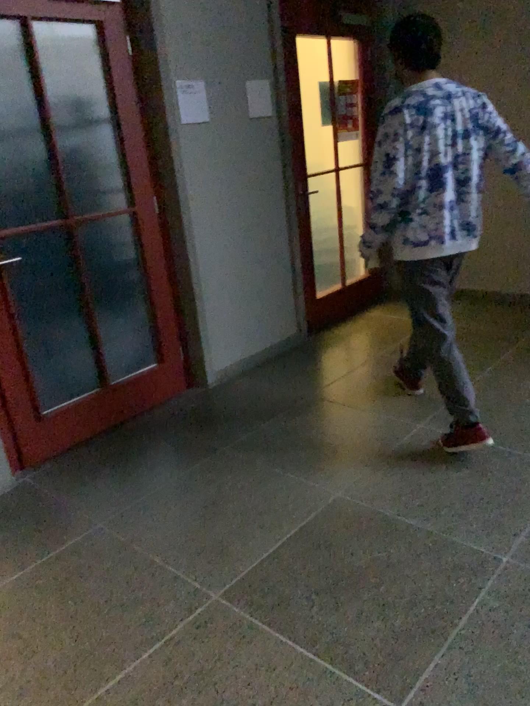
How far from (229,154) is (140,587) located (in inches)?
97.1

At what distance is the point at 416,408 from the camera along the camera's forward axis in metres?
3.04

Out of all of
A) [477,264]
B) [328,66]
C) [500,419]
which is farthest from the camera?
[477,264]

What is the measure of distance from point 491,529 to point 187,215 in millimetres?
2221

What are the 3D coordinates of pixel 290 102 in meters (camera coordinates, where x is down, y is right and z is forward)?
(-1.58, 0.17, 3.82)

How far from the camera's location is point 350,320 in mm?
4520

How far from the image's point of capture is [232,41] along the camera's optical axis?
3371 mm

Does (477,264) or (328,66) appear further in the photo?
(477,264)

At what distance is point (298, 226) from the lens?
4055mm

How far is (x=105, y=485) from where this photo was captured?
8.65ft

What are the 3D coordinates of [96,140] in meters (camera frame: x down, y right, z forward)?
(-1.03, -0.84, 2.98)

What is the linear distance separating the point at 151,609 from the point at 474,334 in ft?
9.54

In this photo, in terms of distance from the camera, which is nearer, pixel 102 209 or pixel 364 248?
pixel 364 248

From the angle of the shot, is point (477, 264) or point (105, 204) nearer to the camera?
point (105, 204)

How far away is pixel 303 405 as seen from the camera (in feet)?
10.5

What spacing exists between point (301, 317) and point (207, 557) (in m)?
2.35

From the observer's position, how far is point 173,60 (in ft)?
10.1

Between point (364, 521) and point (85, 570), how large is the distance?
3.37ft

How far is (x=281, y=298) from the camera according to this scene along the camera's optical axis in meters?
4.05

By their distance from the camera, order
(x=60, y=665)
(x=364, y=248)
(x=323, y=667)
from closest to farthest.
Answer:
(x=323, y=667) → (x=60, y=665) → (x=364, y=248)

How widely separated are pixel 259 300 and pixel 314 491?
1.72 m

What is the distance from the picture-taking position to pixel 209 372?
11.8ft

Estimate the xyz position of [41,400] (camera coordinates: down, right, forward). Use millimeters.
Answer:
(264, -1075, 2854)
